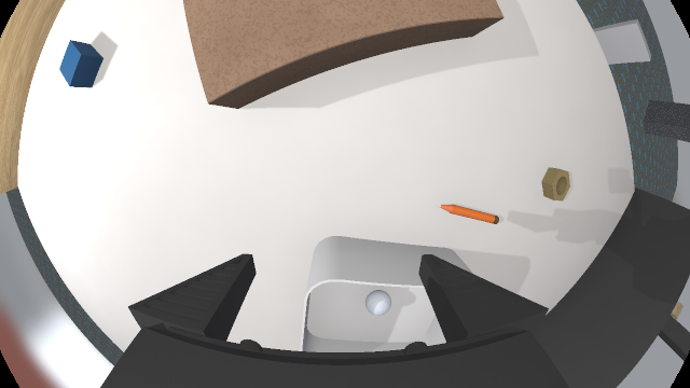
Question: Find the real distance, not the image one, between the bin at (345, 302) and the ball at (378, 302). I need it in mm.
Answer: approx. 47 millimeters

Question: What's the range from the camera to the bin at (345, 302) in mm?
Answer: approx. 255 millimeters

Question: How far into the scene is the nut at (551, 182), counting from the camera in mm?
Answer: approx. 208 millimeters

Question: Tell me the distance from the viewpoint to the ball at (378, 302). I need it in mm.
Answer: approx. 226 millimeters

